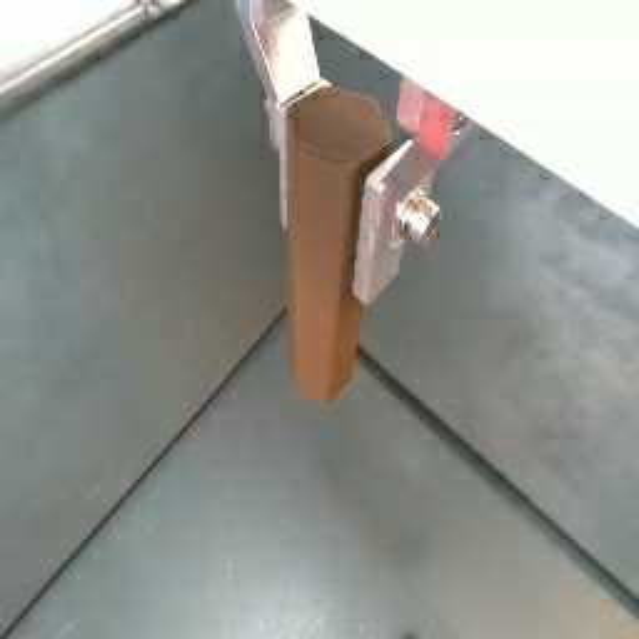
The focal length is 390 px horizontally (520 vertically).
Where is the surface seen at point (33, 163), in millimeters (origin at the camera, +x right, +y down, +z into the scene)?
(-193, -83, 269)

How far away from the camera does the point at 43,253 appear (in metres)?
0.27

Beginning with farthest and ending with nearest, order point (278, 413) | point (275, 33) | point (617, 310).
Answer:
point (278, 413), point (617, 310), point (275, 33)

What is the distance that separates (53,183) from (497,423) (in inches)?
13.94

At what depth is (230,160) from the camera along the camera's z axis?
34.3 cm

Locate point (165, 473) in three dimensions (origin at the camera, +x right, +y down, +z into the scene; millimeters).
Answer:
(-121, 93, 322)

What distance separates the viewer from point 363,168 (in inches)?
4.53

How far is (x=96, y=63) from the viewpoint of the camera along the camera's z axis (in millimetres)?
289

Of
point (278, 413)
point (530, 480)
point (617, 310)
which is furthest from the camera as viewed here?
point (278, 413)

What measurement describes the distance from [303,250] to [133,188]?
220 mm

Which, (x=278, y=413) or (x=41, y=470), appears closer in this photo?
(x=41, y=470)

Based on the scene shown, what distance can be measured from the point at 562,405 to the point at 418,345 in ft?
0.36

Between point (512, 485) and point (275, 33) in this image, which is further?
point (512, 485)

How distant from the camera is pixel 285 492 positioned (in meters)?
0.31

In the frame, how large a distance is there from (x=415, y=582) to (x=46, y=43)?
0.83 metres

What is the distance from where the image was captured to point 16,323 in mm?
266

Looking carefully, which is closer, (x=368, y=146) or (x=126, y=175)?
(x=368, y=146)

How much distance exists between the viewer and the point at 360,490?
1.022 feet

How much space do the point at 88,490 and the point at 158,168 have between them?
194mm

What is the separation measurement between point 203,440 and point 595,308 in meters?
0.31

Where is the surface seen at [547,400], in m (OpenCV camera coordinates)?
(0.173, 0.043, 0.285)

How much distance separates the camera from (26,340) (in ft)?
0.88

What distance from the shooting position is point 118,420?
0.992 feet
